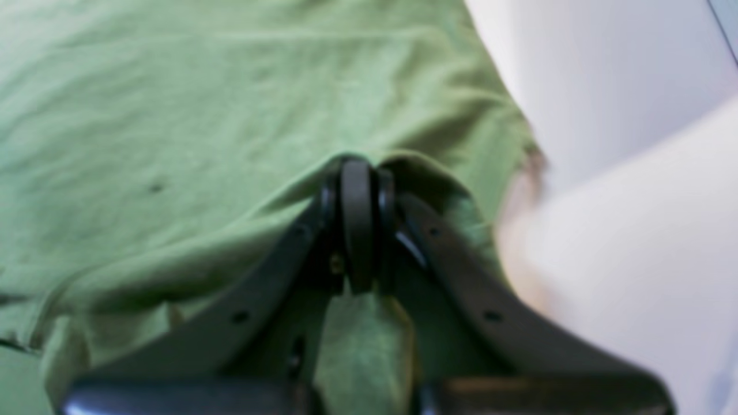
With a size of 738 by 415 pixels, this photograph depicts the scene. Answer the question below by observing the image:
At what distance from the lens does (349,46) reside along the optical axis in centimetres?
19.5

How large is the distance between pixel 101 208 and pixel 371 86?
159 millimetres

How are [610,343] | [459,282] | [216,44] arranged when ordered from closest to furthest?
[459,282] → [610,343] → [216,44]

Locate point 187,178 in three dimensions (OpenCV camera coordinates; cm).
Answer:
(-9.5, -1.5, 16.4)

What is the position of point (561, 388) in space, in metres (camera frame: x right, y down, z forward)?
(0.023, 0.021, 0.037)

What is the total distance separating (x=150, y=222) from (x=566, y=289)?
20.7 centimetres

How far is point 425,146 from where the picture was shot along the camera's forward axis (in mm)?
161

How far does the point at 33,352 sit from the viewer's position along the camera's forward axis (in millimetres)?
138

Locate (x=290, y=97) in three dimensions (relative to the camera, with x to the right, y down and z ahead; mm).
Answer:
(-47, -66, 187)

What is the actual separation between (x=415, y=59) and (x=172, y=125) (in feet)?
0.492

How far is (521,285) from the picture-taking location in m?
0.151

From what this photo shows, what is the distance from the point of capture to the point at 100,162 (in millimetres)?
169

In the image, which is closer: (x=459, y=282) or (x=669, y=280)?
(x=459, y=282)

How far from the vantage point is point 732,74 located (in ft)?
0.605

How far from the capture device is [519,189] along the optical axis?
0.165 m

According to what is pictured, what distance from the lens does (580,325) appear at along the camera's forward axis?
146 mm

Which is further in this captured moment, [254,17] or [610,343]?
[254,17]

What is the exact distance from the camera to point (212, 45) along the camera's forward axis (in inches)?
7.80

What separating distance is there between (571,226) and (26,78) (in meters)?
0.332

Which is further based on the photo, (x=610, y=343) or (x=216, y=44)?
(x=216, y=44)

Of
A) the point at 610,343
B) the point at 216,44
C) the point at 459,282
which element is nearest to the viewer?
the point at 459,282

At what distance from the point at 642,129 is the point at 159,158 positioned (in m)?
0.265

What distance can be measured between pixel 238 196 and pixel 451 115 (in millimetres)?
119
